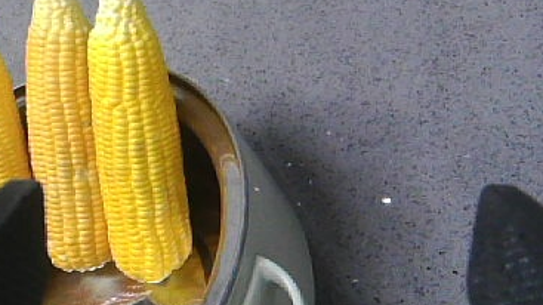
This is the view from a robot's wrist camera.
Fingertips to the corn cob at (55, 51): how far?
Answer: 11.9 in
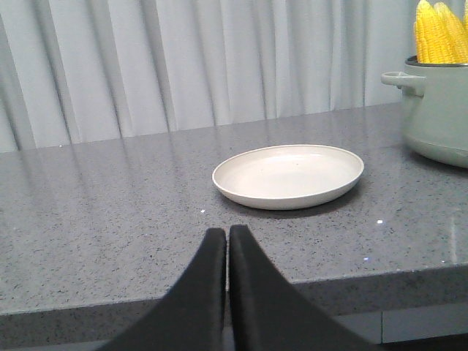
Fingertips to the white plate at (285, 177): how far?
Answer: 15.7 in
